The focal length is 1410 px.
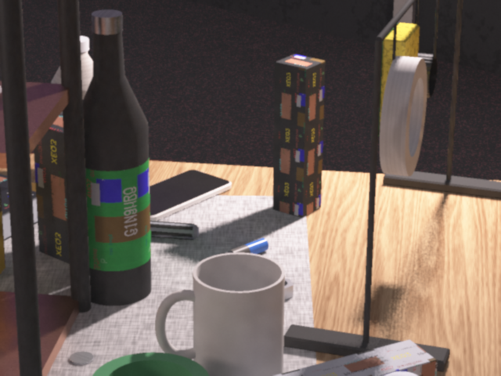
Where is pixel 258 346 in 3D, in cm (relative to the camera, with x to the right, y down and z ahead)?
(0.7, 14.4, 128.5)

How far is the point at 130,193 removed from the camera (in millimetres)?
1422

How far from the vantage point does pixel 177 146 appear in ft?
13.926

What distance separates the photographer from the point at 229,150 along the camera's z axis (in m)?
4.211

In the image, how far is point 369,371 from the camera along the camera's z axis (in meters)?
1.262

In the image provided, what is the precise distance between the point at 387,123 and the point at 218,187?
0.476m

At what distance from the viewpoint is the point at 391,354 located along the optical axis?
1.292 meters

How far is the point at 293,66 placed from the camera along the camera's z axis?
1616 millimetres

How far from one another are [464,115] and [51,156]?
3137mm

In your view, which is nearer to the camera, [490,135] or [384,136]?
[384,136]

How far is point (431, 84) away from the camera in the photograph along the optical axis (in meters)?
1.577

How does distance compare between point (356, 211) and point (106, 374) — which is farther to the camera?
point (356, 211)

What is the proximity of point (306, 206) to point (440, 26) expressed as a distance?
345.8 centimetres

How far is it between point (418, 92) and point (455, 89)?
1.149ft

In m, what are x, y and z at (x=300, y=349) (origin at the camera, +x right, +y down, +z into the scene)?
(0.049, 0.158, 1.380)

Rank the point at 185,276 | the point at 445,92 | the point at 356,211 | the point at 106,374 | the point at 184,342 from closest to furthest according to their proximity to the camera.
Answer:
the point at 106,374
the point at 184,342
the point at 185,276
the point at 356,211
the point at 445,92

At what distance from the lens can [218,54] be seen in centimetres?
511.7
